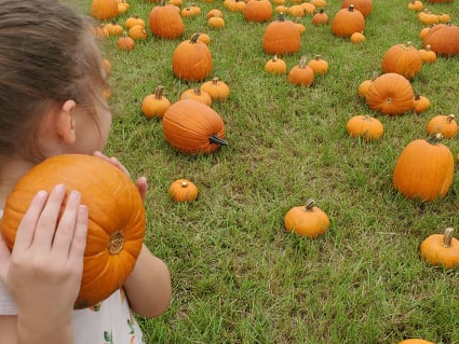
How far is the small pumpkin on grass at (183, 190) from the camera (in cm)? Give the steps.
Endpoints: (168, 190), (198, 190)
Actual span ≈ 21.8 cm
Span in the image = 198 - 168 = 30 px
Focal length ≈ 530 px
Depth = focal length * actual span / span in the image = 530 * 21.8 / 30 = 385.1 cm
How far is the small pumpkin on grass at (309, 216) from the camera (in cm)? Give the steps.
Endpoints: (283, 221), (330, 221)
Actual span ≈ 30.9 cm
Span in the image = 330 - 283 = 47 px
Depth = focal length * actual span / span in the image = 530 * 30.9 / 47 = 348.4 cm
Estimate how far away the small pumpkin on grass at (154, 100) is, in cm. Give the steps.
Endpoints: (158, 86), (157, 118)
Actual span ≈ 29.4 cm
Span in the image = sqrt((158 - 157)^2 + (118 - 86)^2) = 32 px
Depth = focal length * actual span / span in the image = 530 * 29.4 / 32 = 486.9 cm
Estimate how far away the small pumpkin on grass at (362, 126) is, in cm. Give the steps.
Endpoints: (346, 124), (384, 130)
Actual span ≈ 32.9 cm
Span in the image = sqrt((384 - 346)^2 + (130 - 124)^2) = 38 px
Depth = focal length * actual span / span in the image = 530 * 32.9 / 38 = 458.9 cm
